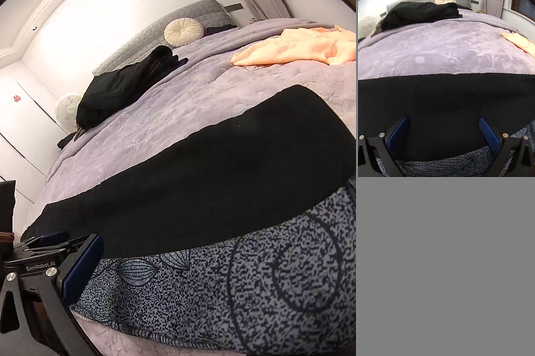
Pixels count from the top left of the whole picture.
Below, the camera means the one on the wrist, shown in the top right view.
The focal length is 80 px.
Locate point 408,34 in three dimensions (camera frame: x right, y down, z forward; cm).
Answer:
(-14.3, -20.9, 24.5)

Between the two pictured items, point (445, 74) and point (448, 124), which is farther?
point (445, 74)

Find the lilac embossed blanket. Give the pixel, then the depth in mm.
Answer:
(436,51), 163 mm

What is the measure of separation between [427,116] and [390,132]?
4.9 cm

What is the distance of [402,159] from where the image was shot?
6.7 cm

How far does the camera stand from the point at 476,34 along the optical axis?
0.820 feet

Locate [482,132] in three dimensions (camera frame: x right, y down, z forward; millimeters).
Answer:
(45, 52, 85)

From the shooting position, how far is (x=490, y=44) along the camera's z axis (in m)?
0.198

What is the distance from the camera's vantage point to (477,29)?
27.6 centimetres

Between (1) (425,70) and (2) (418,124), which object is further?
(1) (425,70)

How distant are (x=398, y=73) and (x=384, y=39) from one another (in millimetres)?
348

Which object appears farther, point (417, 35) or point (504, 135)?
point (417, 35)

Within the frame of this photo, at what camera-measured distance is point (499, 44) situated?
206mm

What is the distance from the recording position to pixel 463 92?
10.9cm

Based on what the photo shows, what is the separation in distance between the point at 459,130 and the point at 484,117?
3.6 centimetres

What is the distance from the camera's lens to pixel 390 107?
0.328 feet

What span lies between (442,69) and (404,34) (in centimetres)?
26.1

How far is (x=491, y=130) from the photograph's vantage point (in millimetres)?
71

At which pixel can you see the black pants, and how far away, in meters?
(442, 106), 0.102 meters
